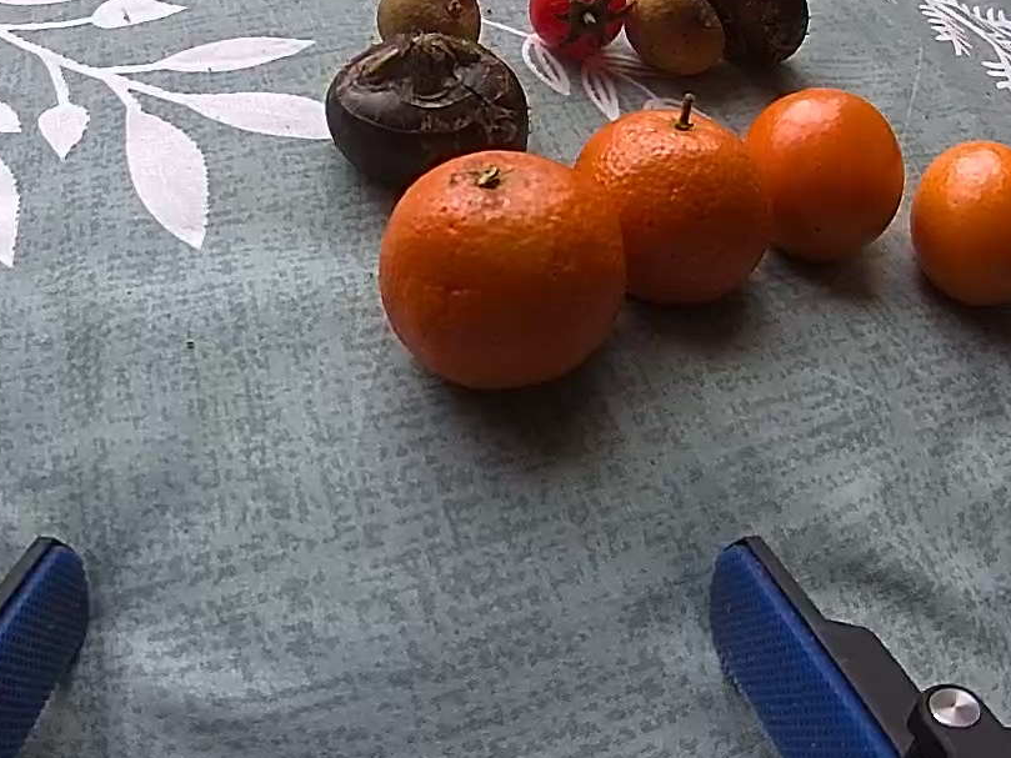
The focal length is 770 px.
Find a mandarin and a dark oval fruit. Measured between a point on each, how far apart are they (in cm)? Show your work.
Mandarin: pixel (501, 250), depth: about 10.8 cm
Dark oval fruit: pixel (418, 103), depth: about 15.0 cm
Difference across the image: about 3.6 cm
Depth difference = 15.0 - 10.8 = 4.2 cm
Distance = sqrt(difference across the image^2 + depth difference^2) = sqrt(3.6^2 + 4.2^2) = 5.5 cm
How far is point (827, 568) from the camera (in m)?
0.11
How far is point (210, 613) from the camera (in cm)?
10.7
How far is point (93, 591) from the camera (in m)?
0.11
